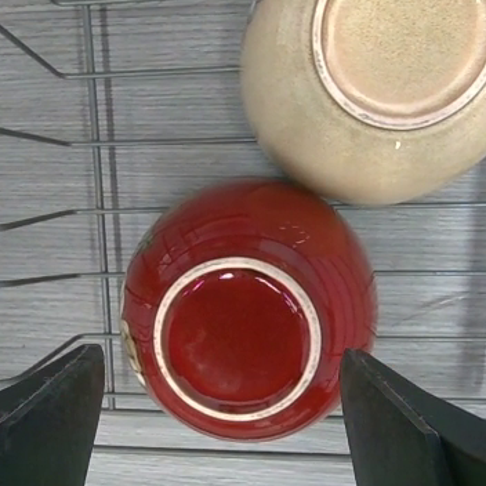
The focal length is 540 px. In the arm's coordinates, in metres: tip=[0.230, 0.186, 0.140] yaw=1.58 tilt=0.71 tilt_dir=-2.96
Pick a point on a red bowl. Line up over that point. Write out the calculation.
Red bowl: at (249, 297)
Going straight down, the gripper lands at: (236, 330)
Offset right in the picture: about 0.004 m
Offset up in the picture: about 0.011 m
Picture right, in the arm's axes = (cos(yaw), sin(yaw)) = (cos(1.58), sin(1.58)) = (-0.009, 1.000)
Picture up, in the arm's axes = (-sin(yaw), cos(yaw)) = (-1.000, -0.009)
Move = offset right * picture right + offset up * picture up = 0.004 * (-0.009, 1.000) + 0.011 * (-1.000, -0.009) = (-0.011, 0.004) m
New position = tip + move = (0.230, 0.186) + (-0.011, 0.004) = (0.219, 0.190) m
Length of the move = sqrt((-0.011)^2 + 0.004^2) = 0.012 m
Already lined up (within 0.02 m)? 0.012 < 0.02, so yes
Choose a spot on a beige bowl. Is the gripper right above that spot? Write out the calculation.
Beige bowl: at (387, 76)
Going straight down, the gripper lands at: (236, 330)
Offset right in the picture: about 0.046 m
Offset up in the picture: about 0.083 m
Picture right, in the arm's axes = (cos(yaw), sin(yaw)) = (cos(1.58), sin(1.58)) = (-0.009, 1.000)
Picture up, in the arm's axes = (-sin(yaw), cos(yaw)) = (-1.000, -0.009)
Move = offset right * picture right + offset up * picture up = 0.046 * (-0.009, 1.000) + 0.083 * (-1.000, -0.009) = (-0.083, 0.045) m
New position = tip + move = (0.230, 0.186) + (-0.083, 0.045) = (0.147, 0.231) m
Length of the move = sqrt((-0.083)^2 + 0.045^2) = 0.094 m
Lined up (within 0.02 m)? 0.094 >= 0.02, so no
